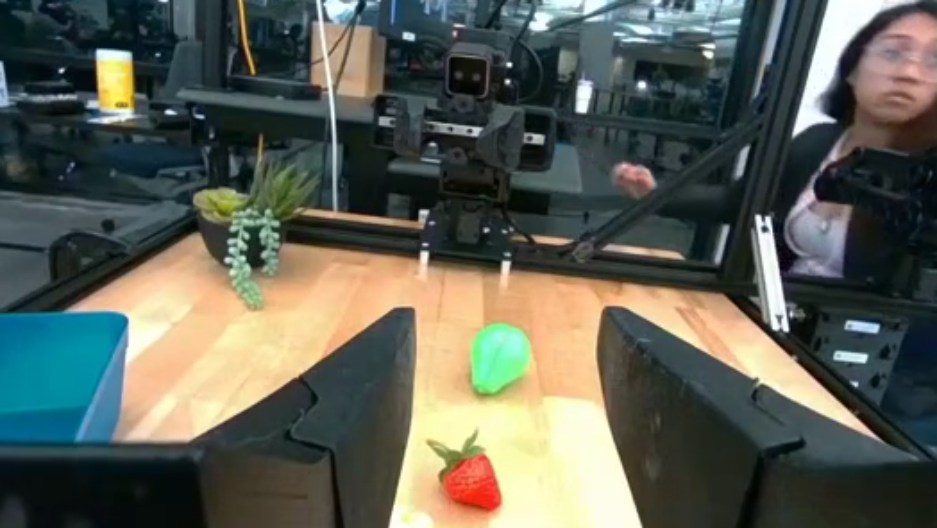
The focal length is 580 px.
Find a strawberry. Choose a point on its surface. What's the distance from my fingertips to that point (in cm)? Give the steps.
Where the fingertips would meet: pixel (509, 332), depth ≈ 11.0 cm
Strawberry: pixel (469, 478), depth ≈ 33.9 cm
Forward = object depth - fingertip depth = 33.9 - 11.0 = 22.9 cm
Right of the fingertips ≈ -0.2 cm
Down from the fingertips ≈ 12.6 cm
Straight-line distance = sqrt(forward^2 + right^2 + down^2) = sqrt(22.9^2 + (-0.2)^2 + 12.6^2) = 26.1 cm
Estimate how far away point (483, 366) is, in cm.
46.1
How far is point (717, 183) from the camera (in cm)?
76.7
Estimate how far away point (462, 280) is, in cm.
70.9
